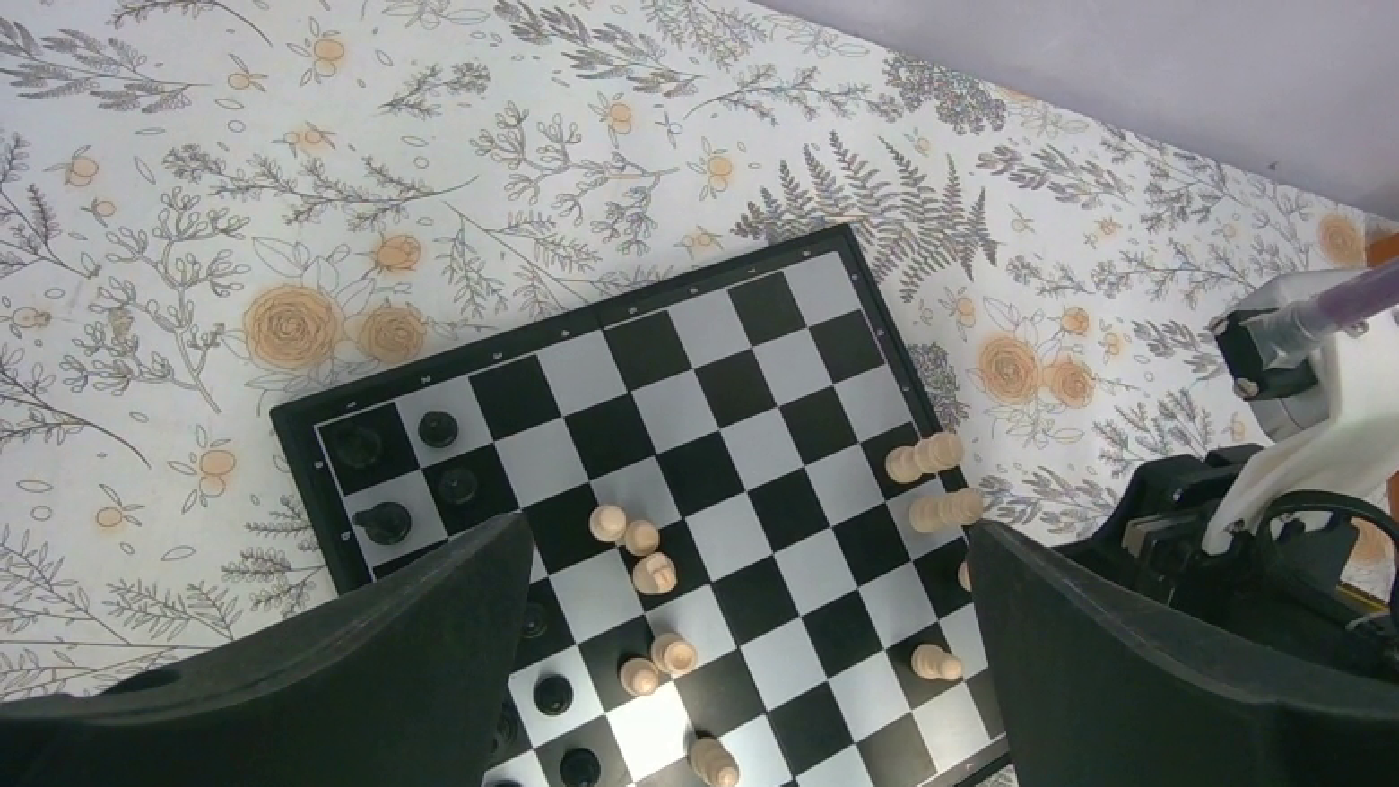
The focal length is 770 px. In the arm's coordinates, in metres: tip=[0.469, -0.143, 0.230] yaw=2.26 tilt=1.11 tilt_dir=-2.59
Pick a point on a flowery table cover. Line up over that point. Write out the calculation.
Flowery table cover: at (330, 183)
Going straight down, the gripper lands at: (635, 576)
Error right in the image ≈ -0.144 m
Error up in the image ≈ 0.178 m
Image right, in the arm's axes = (cos(yaw), sin(yaw)) = (cos(2.26), sin(2.26)) = (-0.636, 0.772)
Image up, in the arm's axes = (-sin(yaw), cos(yaw)) = (-0.772, -0.636)
Move = error right × image right + error up × image up = -0.144 × (-0.636, 0.772) + 0.178 × (-0.772, -0.636) = (-0.046, -0.224) m
New position = tip + move = (0.469, -0.143) + (-0.046, -0.224) = (0.423, -0.367) m
Distance to move = √((-0.046)² + (-0.224)²) = 0.229 m
Lined up to begin with (within 0.02 m)? 0.229 ≥ 0.02, so no
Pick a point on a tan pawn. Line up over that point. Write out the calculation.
Tan pawn: at (714, 766)
Going straight down, the gripper lands at: (635, 576)
Error right in the image ≈ 0.033 m
Error up in the image ≈ -0.074 m
Image right, in the arm's axes = (cos(yaw), sin(yaw)) = (cos(2.26), sin(2.26)) = (-0.636, 0.772)
Image up, in the arm's axes = (-sin(yaw), cos(yaw)) = (-0.772, -0.636)
Move = error right × image right + error up × image up = 0.033 × (-0.636, 0.772) + (-0.074) × (-0.772, -0.636) = (0.036, 0.073) m
New position = tip + move = (0.469, -0.143) + (0.036, 0.073) = (0.505, -0.070) m
Distance to move = √(0.036² + 0.073²) = 0.081 m
Lined up to begin with (within 0.02 m)? 0.081 ≥ 0.02, so no
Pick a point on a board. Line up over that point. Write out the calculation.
Board: at (711, 402)
Going straight down, the gripper lands at: (635, 576)
Error right in the image ≈ 0.035 m
Error up in the image ≈ 0.083 m
Image right, in the arm's axes = (cos(yaw), sin(yaw)) = (cos(2.26), sin(2.26)) = (-0.636, 0.772)
Image up, in the arm's axes = (-sin(yaw), cos(yaw)) = (-0.772, -0.636)
Move = error right × image right + error up × image up = 0.035 × (-0.636, 0.772) + 0.083 × (-0.772, -0.636) = (-0.086, -0.026) m
New position = tip + move = (0.469, -0.143) + (-0.086, -0.026) = (0.383, -0.169) m
Distance to move = √((-0.086)² + (-0.026)²) = 0.090 m
Lined up to begin with (within 0.02 m)? 0.090 ≥ 0.02, so no
